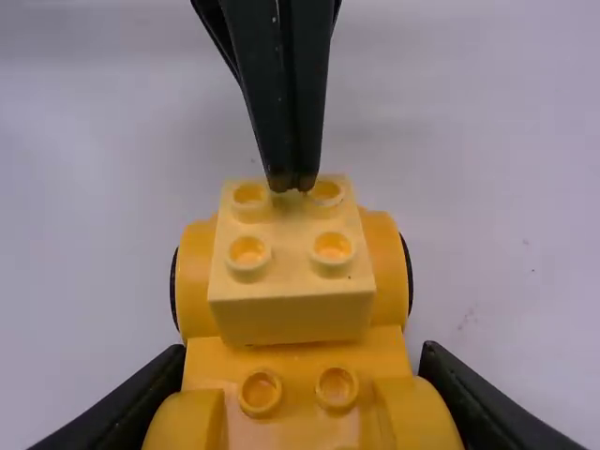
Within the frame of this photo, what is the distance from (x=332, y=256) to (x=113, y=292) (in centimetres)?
8.1

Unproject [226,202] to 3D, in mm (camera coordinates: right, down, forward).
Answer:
(-18, -7, 88)

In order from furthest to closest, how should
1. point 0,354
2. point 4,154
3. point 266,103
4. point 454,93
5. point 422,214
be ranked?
1. point 454,93
2. point 4,154
3. point 422,214
4. point 0,354
5. point 266,103

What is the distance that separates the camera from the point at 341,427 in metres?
0.08

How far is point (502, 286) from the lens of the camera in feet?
0.39

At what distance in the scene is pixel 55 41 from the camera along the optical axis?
244 millimetres

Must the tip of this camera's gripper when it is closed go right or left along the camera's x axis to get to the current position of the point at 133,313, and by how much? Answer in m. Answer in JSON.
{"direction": "left", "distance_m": 0.053}

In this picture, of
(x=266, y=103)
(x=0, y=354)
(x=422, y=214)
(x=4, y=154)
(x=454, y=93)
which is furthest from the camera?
(x=454, y=93)

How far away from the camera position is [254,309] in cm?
7.6

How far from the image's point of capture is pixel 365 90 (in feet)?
0.64

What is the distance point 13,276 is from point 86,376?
5.1 cm

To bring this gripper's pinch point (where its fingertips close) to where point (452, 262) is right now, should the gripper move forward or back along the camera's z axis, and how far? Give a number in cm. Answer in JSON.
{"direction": "forward", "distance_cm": 3.0}

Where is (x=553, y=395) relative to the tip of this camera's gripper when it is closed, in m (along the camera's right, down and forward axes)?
(0.067, 0.009, 0.002)

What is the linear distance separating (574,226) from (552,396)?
67 mm

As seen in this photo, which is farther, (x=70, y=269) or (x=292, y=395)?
(x=70, y=269)

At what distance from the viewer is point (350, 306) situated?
0.251 ft

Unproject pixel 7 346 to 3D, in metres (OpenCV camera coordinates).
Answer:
(-0.088, 0.035, 0.109)

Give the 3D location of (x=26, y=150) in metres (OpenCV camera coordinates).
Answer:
(-0.128, -0.037, 0.170)

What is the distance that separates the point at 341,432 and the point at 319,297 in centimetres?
3.0

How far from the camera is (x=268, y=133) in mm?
71

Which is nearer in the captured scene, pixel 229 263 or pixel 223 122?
pixel 229 263

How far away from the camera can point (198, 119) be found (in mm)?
182

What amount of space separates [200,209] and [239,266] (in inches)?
2.99

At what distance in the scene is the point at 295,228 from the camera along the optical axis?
8.2cm

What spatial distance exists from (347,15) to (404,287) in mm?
237

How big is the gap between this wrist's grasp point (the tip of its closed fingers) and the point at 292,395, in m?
0.01

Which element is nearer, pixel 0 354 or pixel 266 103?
pixel 266 103
